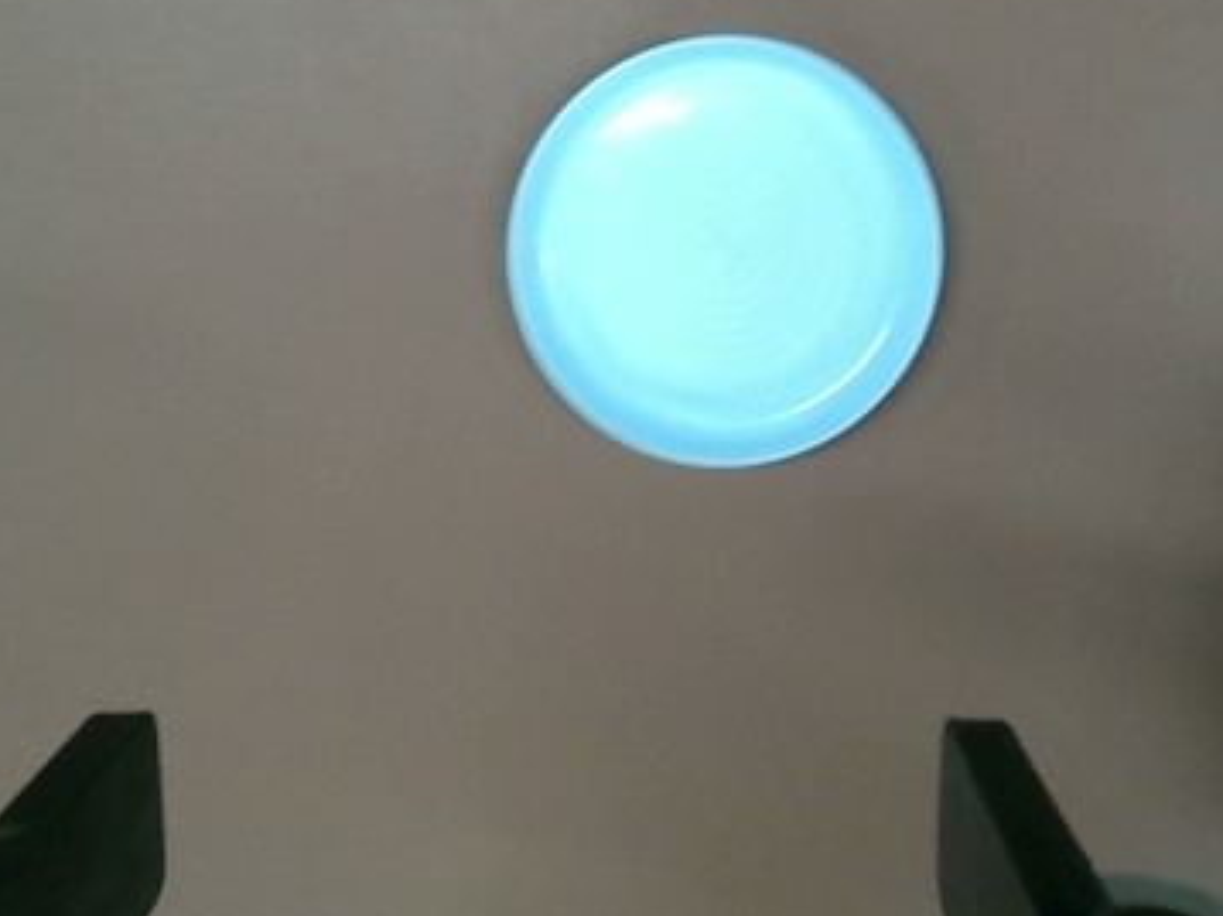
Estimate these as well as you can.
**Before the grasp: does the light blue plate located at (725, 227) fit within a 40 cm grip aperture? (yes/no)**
Yes.

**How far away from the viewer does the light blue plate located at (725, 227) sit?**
58.2 cm.

